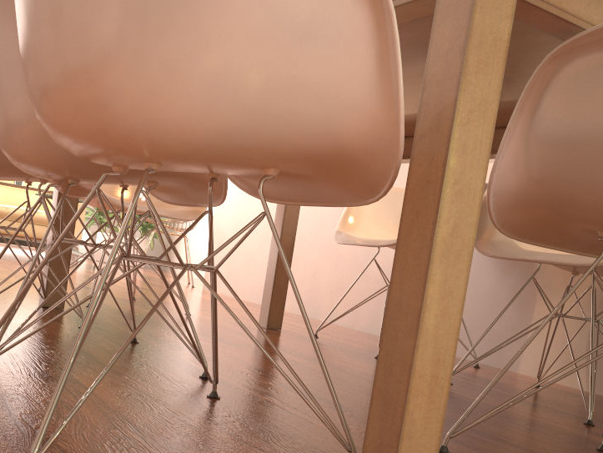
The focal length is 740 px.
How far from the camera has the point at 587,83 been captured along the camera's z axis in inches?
45.8

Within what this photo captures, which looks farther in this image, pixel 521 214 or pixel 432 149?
pixel 521 214

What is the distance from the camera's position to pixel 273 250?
3.21 meters

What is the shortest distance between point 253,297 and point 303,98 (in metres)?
3.93

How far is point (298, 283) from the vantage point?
4.44 meters

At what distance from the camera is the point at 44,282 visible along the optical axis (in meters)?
2.68

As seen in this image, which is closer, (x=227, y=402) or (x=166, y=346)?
(x=227, y=402)

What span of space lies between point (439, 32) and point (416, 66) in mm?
700

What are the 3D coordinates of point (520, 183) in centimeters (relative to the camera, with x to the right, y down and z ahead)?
(37, -7, 127)

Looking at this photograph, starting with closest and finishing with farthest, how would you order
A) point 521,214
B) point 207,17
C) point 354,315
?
point 207,17 → point 521,214 → point 354,315

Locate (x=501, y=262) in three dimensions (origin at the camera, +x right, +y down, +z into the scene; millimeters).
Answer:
(846, 154, 3136)

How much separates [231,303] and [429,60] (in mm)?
3535

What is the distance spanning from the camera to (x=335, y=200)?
49.7 inches

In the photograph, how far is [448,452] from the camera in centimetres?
131

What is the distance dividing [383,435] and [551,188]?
0.53 meters

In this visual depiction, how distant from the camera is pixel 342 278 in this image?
13.4 feet

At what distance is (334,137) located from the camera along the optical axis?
1.06 meters

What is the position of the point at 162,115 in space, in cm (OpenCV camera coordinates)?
(-18, -14, 96)

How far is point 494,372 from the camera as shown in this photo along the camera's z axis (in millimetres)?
2845

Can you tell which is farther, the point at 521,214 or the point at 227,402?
the point at 227,402

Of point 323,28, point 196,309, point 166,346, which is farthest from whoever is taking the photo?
point 196,309

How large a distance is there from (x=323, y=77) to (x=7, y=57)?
88 centimetres

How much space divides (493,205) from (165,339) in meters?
1.31
